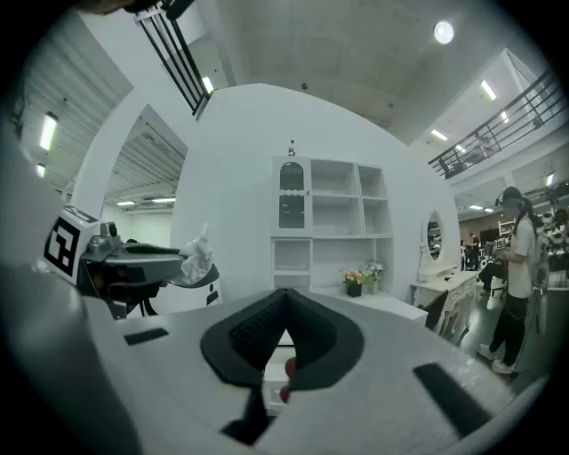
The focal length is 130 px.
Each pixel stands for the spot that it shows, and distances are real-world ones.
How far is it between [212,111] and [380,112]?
533.6 centimetres

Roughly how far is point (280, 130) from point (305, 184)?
3.007 ft

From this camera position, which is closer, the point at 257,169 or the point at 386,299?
the point at 386,299

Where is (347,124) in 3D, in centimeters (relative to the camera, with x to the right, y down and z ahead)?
(79.5, -131.0, 145.7)

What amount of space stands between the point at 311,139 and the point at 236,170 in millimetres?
910

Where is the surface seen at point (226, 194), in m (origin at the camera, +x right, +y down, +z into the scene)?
(-0.609, -0.291, 1.253)

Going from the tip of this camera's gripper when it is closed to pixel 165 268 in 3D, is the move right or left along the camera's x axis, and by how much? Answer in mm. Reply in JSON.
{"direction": "left", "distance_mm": 144}

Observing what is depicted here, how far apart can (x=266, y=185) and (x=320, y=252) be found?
2.709 ft

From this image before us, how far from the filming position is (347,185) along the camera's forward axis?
121.3 centimetres

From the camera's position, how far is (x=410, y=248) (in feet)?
3.966

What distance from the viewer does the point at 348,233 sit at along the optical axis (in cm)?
118.8

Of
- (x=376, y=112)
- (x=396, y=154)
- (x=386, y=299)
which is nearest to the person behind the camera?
(x=386, y=299)

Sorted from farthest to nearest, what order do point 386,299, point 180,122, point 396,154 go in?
point 396,154 → point 180,122 → point 386,299

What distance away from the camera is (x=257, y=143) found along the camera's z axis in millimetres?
1355

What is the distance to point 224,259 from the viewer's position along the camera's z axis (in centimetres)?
115.9

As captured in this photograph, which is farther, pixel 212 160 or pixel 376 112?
pixel 376 112

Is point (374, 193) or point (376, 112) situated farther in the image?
point (376, 112)

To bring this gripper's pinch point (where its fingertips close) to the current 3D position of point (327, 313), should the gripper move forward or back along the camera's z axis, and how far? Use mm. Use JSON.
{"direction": "back", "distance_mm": 46}

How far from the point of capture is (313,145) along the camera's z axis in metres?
1.364

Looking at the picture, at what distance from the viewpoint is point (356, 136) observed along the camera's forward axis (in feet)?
4.671

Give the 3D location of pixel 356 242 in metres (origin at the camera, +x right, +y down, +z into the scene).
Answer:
(0.679, 0.184, 1.213)

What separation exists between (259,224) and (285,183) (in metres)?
0.454

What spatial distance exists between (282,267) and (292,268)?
0.087 m

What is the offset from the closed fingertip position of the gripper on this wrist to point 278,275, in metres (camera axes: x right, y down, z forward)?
(-0.054, 0.313, 0.802)

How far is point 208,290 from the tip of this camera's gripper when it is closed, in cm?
86.8

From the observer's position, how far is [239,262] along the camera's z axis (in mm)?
1158

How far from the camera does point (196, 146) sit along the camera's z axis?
1353mm
